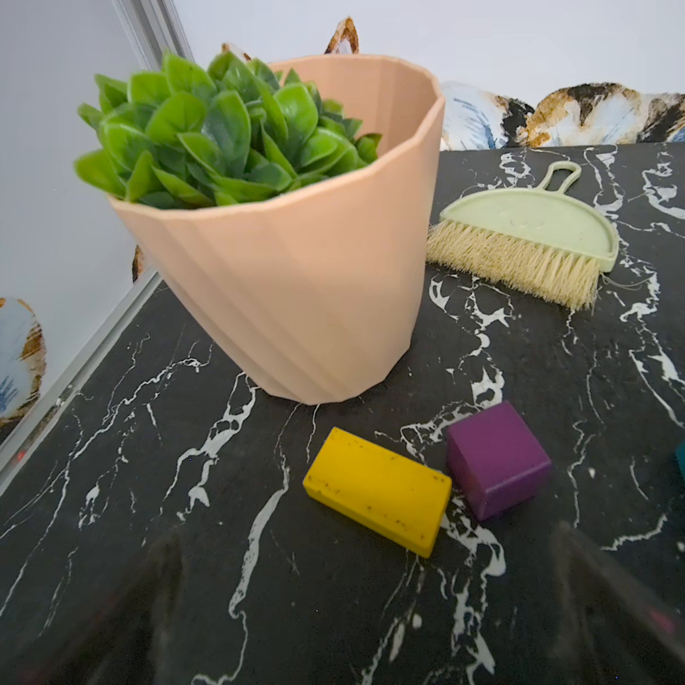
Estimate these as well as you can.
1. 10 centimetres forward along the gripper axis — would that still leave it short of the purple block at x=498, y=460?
No
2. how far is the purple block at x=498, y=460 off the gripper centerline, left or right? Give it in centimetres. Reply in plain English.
For the fingers to line up with the purple block at x=498, y=460, the hand should shift 4.9 centimetres right.
